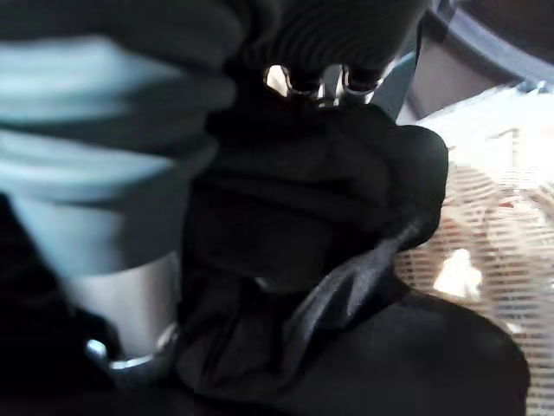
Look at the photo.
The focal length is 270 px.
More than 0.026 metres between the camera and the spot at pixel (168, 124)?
Yep.

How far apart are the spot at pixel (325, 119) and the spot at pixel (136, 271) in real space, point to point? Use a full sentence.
The spot at pixel (325, 119) and the spot at pixel (136, 271) are 0.084 metres apart.

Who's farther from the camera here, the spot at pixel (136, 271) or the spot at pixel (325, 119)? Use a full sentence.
Of the spot at pixel (136, 271) and the spot at pixel (325, 119), the more distant from the viewpoint is the spot at pixel (325, 119).

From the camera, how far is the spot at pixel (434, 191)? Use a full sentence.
The distance between the lens and the spot at pixel (434, 191) is 0.111 metres.

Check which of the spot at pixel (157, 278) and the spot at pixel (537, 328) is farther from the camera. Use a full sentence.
Of the spot at pixel (157, 278) and the spot at pixel (537, 328), the one sitting further away is the spot at pixel (537, 328).

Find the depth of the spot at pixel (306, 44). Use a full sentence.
The spot at pixel (306, 44) lies at roughly 0.069 metres from the camera.

